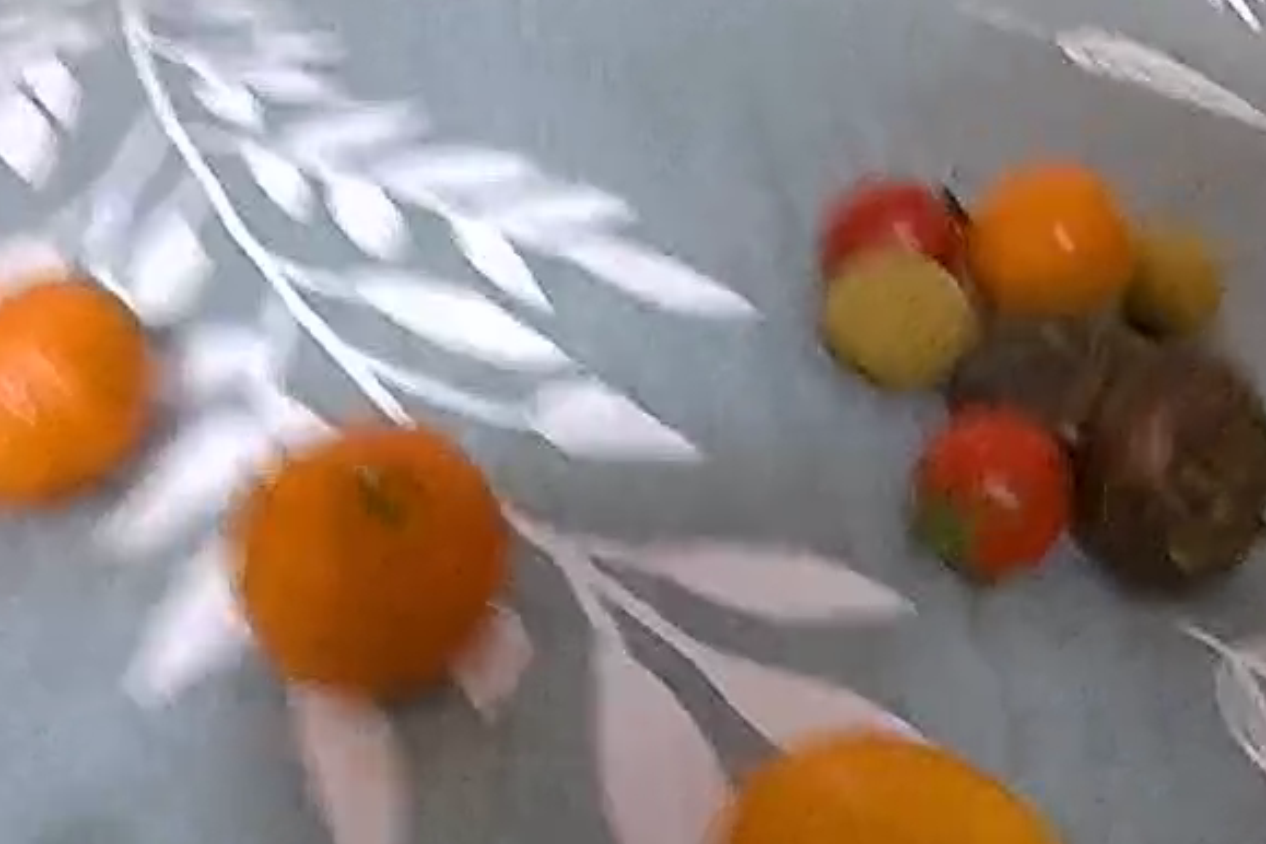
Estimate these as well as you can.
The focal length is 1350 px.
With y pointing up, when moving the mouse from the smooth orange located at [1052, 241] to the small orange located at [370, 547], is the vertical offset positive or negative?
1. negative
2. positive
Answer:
1.
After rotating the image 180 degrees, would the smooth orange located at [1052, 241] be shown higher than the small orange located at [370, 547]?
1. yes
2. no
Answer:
2.
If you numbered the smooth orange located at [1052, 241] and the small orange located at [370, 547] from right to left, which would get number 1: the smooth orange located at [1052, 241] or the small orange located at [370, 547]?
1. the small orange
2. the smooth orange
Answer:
2.
